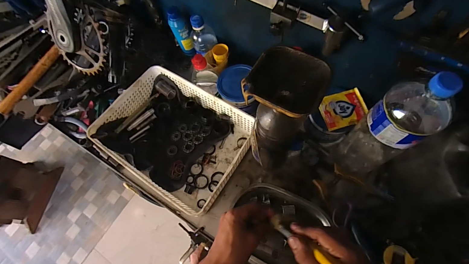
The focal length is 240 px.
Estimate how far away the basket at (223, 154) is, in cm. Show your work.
Edges: (117, 98), (232, 174)
Actual span ≈ 33.2 cm
Span in the image = √((232 − 117)² + (174 − 98)²) = 138 px
Depth = focal length × actual span / span in the image = 240 × 33.2 / 138 = 57.7 cm
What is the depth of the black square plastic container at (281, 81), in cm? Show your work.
Edges: (252, 67), (323, 96)
Actual span ≈ 10.5 cm
Span in the image = √((323 − 252)² + (96 − 67)²) = 77 px
Depth = focal length × actual span / span in the image = 240 × 10.5 / 77 = 32.7 cm
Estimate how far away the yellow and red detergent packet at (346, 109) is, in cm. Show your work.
Edges: (321, 116), (365, 103)
Actual span ≈ 9.7 cm
Span in the image = √((365 − 321)² + (116 − 103)²) = 46 px
Depth = focal length × actual span / span in the image = 240 × 9.7 / 46 = 50.6 cm
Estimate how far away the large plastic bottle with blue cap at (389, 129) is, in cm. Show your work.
Edges: (331, 158), (463, 81)
Actual span ≈ 27.3 cm
Span in the image = √((463 − 331)² + (158 − 81)²) = 153 px
Depth = focal length × actual span / span in the image = 240 × 27.3 / 153 = 42.8 cm
